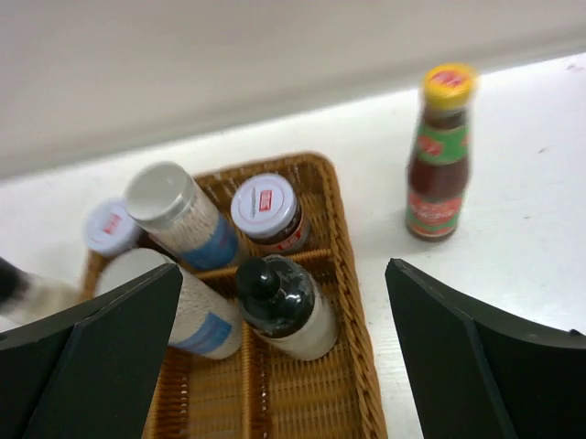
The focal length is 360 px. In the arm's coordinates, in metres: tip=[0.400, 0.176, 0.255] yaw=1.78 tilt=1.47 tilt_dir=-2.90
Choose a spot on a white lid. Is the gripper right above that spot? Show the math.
White lid: pixel (265, 200)
Where the gripper would land: (350, 361)
Offset right in the image ≈ -0.056 m
Offset up in the image ≈ 0.134 m
Image right, in the arm's axes = (cos(yaw), sin(yaw)) = (cos(1.78), sin(1.78)) = (-0.208, 0.978)
Image up, in the arm's axes = (-sin(yaw), cos(yaw)) = (-0.978, -0.208)
Move = offset right * image right + offset up * image up = -0.056 * (-0.208, 0.978) + 0.134 * (-0.978, -0.208) = (-0.119, -0.083) m
Target = tip + move = (0.400, 0.176) + (-0.119, -0.083) = (0.281, 0.093) m
Length of the move = sqrt((-0.119)^2 + (-0.083)^2) = 0.145 m
Lined up (within 0.02 m)? 0.145 >= 0.02, so no
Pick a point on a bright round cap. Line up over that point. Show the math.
Bright round cap: pixel (449, 84)
Where the gripper would land: (350, 361)
Offset right in the image ≈ 0.099 m
Offset up in the image ≈ 0.133 m
Image right, in the arm's axes = (cos(yaw), sin(yaw)) = (cos(1.78), sin(1.78)) = (-0.208, 0.978)
Image up, in the arm's axes = (-sin(yaw), cos(yaw)) = (-0.978, -0.208)
Move = offset right * image right + offset up * image up = 0.099 * (-0.208, 0.978) + 0.133 * (-0.978, -0.208) = (-0.151, 0.069) m
Target = tip + move = (0.400, 0.176) + (-0.151, 0.069) = (0.249, 0.245) m
Length of the move = sqrt((-0.151)^2 + 0.069^2) = 0.166 m
Lined up already (within 0.02 m)? 0.166 >= 0.02, so no
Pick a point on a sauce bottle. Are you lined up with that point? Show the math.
Sauce bottle: pixel (438, 169)
Where the gripper would land: (350, 361)
Offset right in the image ≈ 0.090 m
Offset up in the image ≈ 0.122 m
Image right, in the arm's axes = (cos(yaw), sin(yaw)) = (cos(1.78), sin(1.78)) = (-0.208, 0.978)
Image up, in the arm's axes = (-sin(yaw), cos(yaw)) = (-0.978, -0.208)
Move = offset right * image right + offset up * image up = 0.090 * (-0.208, 0.978) + 0.122 * (-0.978, -0.208) = (-0.138, 0.063) m
Target = tip + move = (0.400, 0.176) + (-0.138, 0.063) = (0.262, 0.239) m
Length of the move = sqrt((-0.138)^2 + 0.063^2) = 0.152 m
Lined up (within 0.02 m)? 0.152 >= 0.02, so no
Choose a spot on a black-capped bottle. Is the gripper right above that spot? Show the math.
Black-capped bottle: pixel (284, 304)
Where the gripper would land: (350, 361)
Offset right in the image ≈ -0.033 m
Offset up in the image ≈ 0.027 m
Image right, in the arm's axes = (cos(yaw), sin(yaw)) = (cos(1.78), sin(1.78)) = (-0.208, 0.978)
Image up, in the arm's axes = (-sin(yaw), cos(yaw)) = (-0.978, -0.208)
Move = offset right * image right + offset up * image up = -0.033 * (-0.208, 0.978) + 0.027 * (-0.978, -0.208) = (-0.020, -0.038) m
Target = tip + move = (0.400, 0.176) + (-0.020, -0.038) = (0.380, 0.138) m
Length of the move = sqrt((-0.020)^2 + (-0.038)^2) = 0.043 m
Lined up (within 0.02 m)? 0.043 >= 0.02, so no
